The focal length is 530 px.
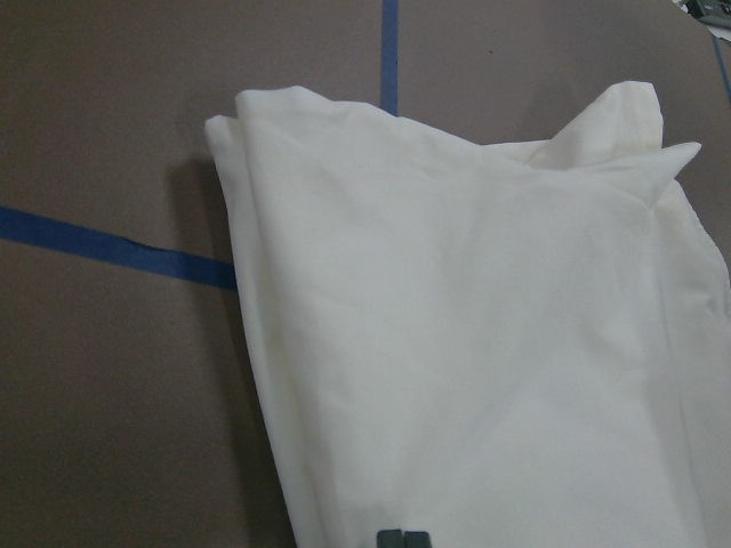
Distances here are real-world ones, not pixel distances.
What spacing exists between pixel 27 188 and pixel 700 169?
1.541 ft

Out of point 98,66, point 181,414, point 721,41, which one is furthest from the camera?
point 721,41

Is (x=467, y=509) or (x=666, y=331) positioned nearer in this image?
(x=467, y=509)

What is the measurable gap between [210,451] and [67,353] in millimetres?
52

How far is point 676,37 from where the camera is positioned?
1.660ft

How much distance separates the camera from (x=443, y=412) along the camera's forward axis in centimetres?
19.5

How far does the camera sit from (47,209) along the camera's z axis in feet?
0.55

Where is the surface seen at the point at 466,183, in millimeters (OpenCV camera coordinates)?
(47, -44, 247)

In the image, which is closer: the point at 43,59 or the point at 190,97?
the point at 43,59

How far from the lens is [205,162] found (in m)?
0.20

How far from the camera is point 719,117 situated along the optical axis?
49.5cm

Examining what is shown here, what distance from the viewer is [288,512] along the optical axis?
0.17m

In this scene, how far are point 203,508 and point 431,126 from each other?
0.675ft

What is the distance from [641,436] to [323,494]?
0.592 ft

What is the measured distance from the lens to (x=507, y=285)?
235 mm

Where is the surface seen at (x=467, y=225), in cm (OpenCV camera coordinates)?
(4.5, -2.3, 23.7)

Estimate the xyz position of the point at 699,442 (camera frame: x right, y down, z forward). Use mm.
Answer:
(187, 93, 297)

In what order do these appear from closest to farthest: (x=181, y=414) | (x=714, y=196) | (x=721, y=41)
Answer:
(x=181, y=414)
(x=714, y=196)
(x=721, y=41)

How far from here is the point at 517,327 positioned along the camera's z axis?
23.2cm

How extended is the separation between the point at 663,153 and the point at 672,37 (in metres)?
0.28

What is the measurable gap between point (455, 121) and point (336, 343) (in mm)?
165

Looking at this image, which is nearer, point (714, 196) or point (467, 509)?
point (467, 509)

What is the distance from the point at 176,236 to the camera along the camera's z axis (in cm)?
18.5
